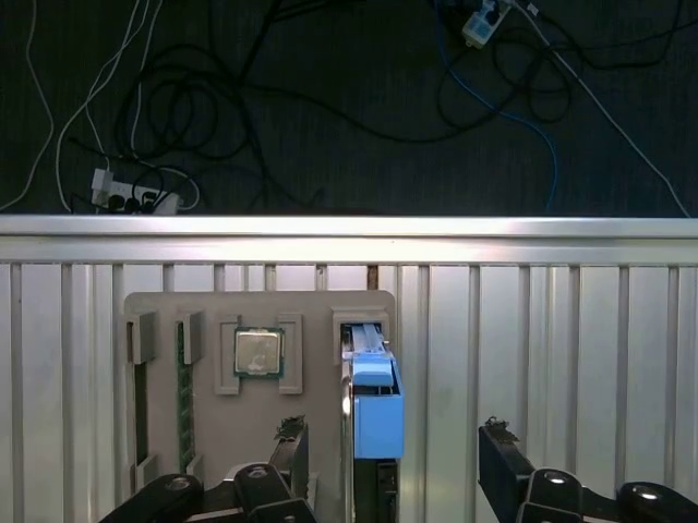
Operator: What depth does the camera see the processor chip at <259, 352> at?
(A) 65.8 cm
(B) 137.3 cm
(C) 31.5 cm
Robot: (C) 31.5 cm
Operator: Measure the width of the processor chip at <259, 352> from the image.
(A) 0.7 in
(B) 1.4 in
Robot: (B) 1.4 in
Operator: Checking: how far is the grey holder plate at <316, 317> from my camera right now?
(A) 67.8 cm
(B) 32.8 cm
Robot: (B) 32.8 cm
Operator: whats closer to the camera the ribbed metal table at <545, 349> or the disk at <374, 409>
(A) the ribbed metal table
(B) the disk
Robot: (B) the disk
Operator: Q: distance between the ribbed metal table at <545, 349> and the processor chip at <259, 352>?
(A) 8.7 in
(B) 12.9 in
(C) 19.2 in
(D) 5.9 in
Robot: (A) 8.7 in
